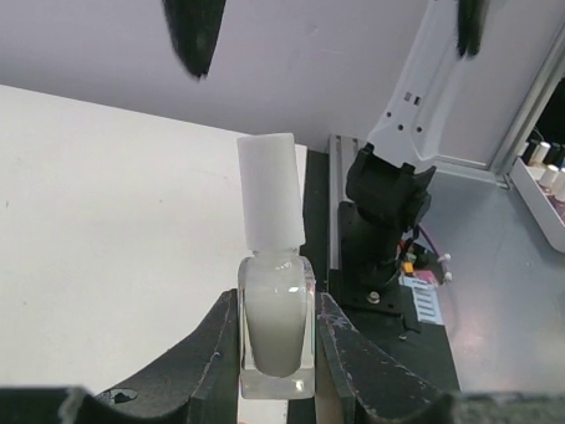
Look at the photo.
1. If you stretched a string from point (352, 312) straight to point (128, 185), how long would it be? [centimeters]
32.8 cm
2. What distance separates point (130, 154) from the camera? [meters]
0.691 m
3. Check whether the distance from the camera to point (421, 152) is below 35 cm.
nope
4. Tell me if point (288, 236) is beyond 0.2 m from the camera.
nope
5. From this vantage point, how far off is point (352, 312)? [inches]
20.4 in
